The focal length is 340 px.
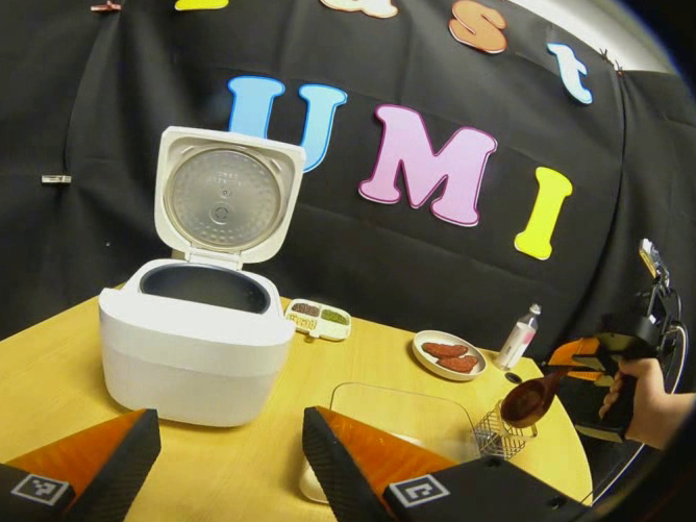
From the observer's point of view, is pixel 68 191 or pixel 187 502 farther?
pixel 68 191

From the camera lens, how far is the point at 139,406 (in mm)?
317

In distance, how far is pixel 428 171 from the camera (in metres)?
0.88

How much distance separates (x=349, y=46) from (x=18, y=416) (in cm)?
115.7

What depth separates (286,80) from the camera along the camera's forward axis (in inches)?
31.14

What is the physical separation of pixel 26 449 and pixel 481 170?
1144 millimetres

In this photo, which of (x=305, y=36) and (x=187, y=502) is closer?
(x=187, y=502)

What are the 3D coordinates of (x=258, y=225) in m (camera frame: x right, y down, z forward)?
(-0.152, -0.070, 0.554)

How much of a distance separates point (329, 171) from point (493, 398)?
2.540 feet

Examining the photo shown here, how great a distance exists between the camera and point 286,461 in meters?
0.36

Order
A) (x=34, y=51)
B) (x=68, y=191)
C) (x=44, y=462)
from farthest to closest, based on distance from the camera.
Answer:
(x=68, y=191) > (x=34, y=51) > (x=44, y=462)

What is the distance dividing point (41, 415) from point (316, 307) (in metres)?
0.68

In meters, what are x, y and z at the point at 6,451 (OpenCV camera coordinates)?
(-0.345, 0.262, 0.158)

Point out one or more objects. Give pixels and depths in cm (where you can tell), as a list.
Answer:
- wire chopstick holder [502,437]
- wooden spoon [528,398]
- clear container [404,406]
- round wooden table [226,505]: 25.8 cm
- rice cooker [195,352]: 30.2 cm

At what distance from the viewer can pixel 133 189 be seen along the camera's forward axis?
2.707ft

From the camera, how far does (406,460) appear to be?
4.01 inches

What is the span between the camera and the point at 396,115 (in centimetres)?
83.1

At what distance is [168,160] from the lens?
45.6 centimetres
